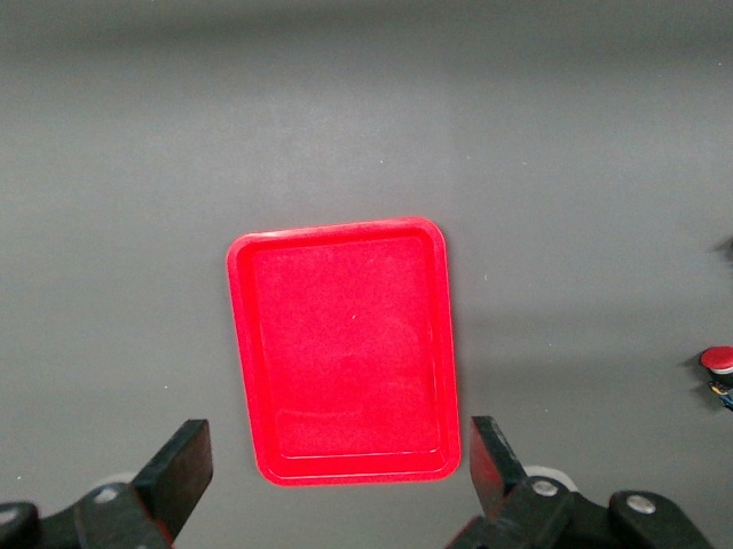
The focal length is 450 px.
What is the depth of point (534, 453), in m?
0.571
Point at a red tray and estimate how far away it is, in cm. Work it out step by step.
Location: (341, 305)
Opposite edges: (333, 226), (358, 482)
Size in the image = sqrt((358 - 333)^2 + (482 - 226)^2) = 257 px
Actual size: about 33.1 cm
Distance = focal length * actual size / size in the image = 450 * 33.1 / 257 = 58.0 cm
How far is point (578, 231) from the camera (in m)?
0.526
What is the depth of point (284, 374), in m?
0.585
